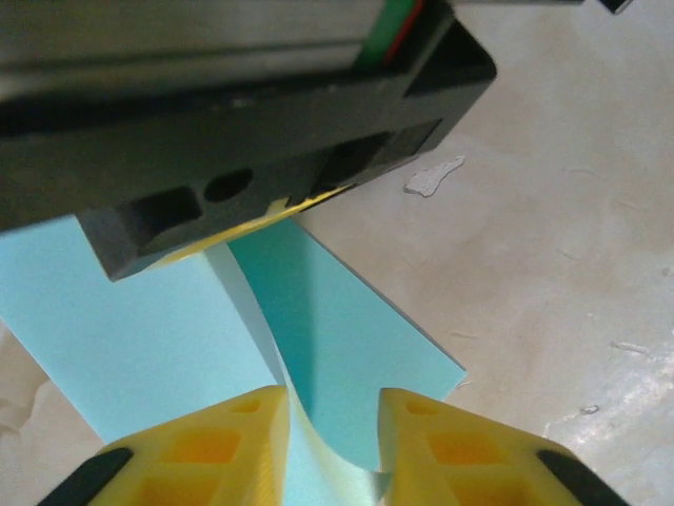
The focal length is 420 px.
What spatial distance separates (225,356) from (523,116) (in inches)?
4.22

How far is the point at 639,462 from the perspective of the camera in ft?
0.323

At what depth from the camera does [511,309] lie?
0.106 meters

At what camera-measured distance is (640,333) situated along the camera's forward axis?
99mm

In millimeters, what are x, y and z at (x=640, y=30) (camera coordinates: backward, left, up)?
(-99, -75, 55)

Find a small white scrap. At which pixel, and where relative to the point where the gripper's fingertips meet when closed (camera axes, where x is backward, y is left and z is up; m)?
(432, 177), offset (-0.018, -0.027, 0.056)

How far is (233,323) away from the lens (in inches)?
4.94

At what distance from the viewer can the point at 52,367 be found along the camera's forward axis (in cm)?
14.3

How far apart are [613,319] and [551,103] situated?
0.056m

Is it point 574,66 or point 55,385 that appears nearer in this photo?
point 574,66

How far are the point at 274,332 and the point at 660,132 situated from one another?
11.1cm

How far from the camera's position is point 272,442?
0.076 meters

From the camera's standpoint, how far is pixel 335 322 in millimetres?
118

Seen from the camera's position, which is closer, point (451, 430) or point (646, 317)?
point (451, 430)

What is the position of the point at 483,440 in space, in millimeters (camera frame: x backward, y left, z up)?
(-71, -26, -32)

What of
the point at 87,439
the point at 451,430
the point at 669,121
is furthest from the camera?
the point at 87,439

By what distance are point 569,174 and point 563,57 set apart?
3.0 cm

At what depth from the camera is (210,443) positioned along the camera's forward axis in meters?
0.073
